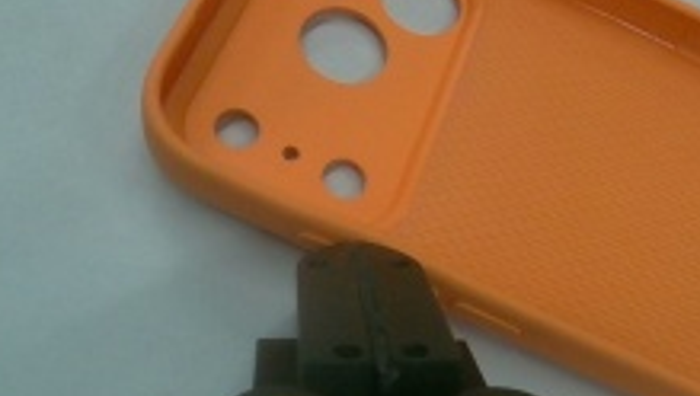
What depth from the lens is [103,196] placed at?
11.8 centimetres

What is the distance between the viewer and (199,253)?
0.386 feet

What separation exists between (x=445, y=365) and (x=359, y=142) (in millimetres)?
48

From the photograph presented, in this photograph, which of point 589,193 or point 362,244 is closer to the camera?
point 362,244

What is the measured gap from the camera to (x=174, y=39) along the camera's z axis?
105 mm

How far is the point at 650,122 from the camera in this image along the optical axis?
0.429ft

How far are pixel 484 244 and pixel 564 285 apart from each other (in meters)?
0.01

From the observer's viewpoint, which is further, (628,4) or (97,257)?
(628,4)

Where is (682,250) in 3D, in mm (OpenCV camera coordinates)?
(54, 9, 118)

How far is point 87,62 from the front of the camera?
12.8cm

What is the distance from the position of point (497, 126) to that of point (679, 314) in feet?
0.14

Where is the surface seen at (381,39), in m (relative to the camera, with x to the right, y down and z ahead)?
(0.005, -0.027, 0.125)

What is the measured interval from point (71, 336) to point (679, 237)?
0.10 metres

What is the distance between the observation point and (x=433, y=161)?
0.11 metres

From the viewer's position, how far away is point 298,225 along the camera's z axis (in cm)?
10.0

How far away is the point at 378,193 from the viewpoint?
10.9 centimetres

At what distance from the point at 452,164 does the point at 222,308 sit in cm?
4.5

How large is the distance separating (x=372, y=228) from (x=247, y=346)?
0.03 meters

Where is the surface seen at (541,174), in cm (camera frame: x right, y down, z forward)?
(3.1, -0.4, 11.9)

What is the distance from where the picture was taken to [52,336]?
0.11m
